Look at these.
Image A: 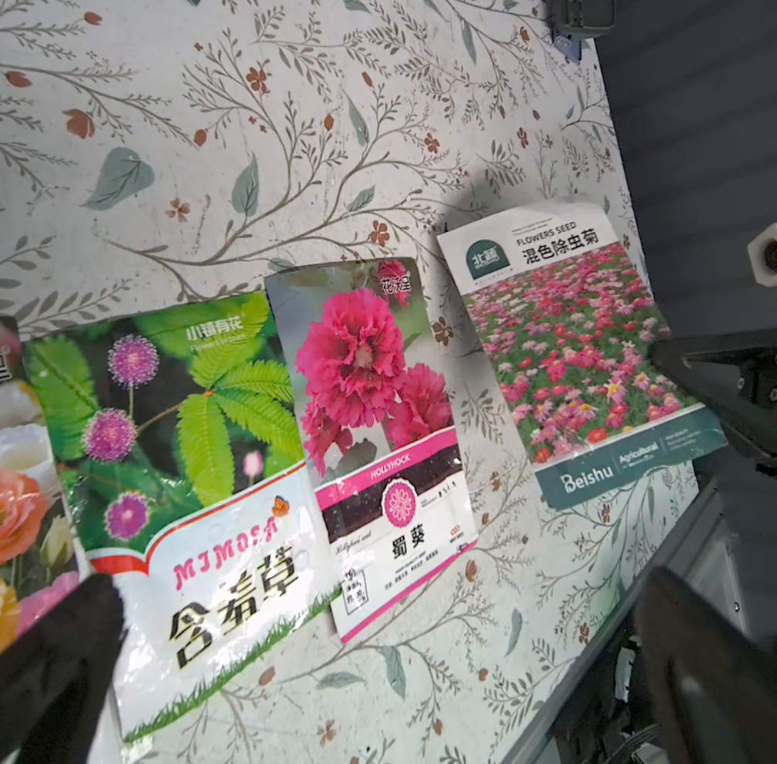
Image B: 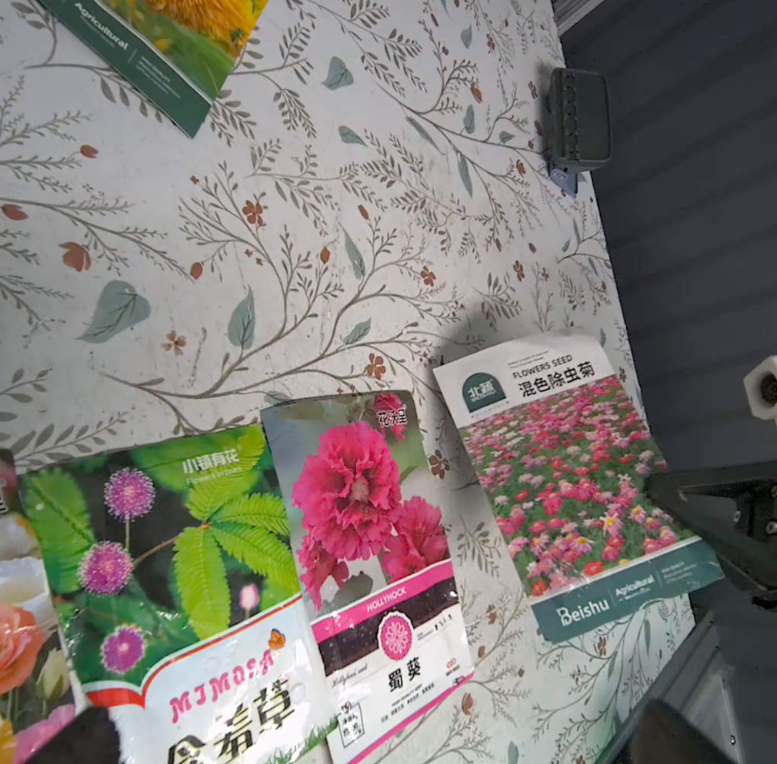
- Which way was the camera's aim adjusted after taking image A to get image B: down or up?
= up
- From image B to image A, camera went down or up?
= down
